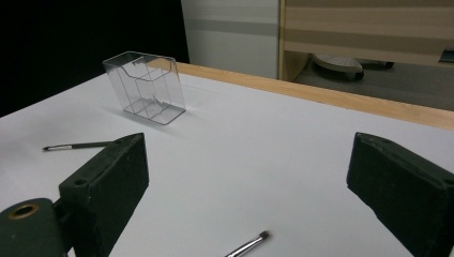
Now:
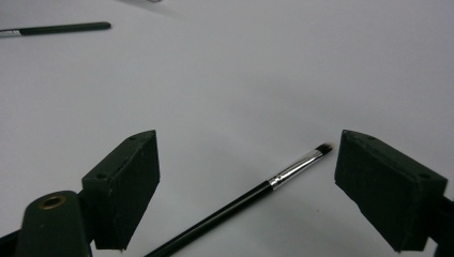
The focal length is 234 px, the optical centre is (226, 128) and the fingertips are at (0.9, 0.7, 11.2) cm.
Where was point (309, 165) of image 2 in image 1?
[254, 246]
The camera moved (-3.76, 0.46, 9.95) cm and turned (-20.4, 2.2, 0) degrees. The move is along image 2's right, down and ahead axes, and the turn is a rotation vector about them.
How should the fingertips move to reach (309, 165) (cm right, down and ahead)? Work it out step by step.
Same point in image 1: (254, 246)
Lens distortion: small
With the camera's turn undone = (254, 246) rotated by (20.4, -2.2, 0) degrees = (242, 154)
Parallax in x = 242 − 309 = -67 px
Pixels from centre = 242 − 226 = 16 px
Depth = (focal length × move right − pixels from centre × move ahead) / parallax = (234 × (-3.76) − 16 × 9.95) / (-67) = (-879.84 − 159.2) / (-67) = -1039.04 / (-67) = 15.5 cm
Right of the camera = (x − centre x) × depth / focal length = (309 − 226) × 15.5 / 234 = 5.5 cm
Down from the camera = (y − centre y) × depth / focal length = (165 − 128) × 15.5 / 234 = 2.5 cm
From the fingertips = (right, down, depth) − fingertips = (5.5, 2.5, 15.5) − (0.9, 0.7, 11.2) = (4.6, 1.8, 4.3) cm
Between the fingers? no
